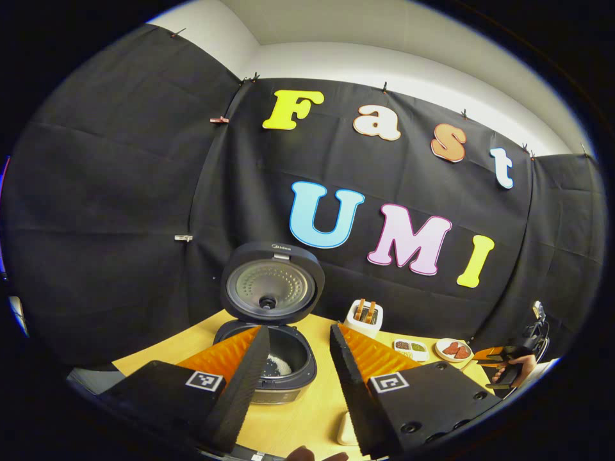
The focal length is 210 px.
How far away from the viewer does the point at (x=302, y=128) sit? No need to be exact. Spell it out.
Ninety-six centimetres
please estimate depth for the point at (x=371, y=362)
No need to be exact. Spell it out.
Eight centimetres
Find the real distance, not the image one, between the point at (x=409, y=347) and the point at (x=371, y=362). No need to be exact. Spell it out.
Eighty-one centimetres
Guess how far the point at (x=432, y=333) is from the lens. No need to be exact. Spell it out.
Eighty-one centimetres
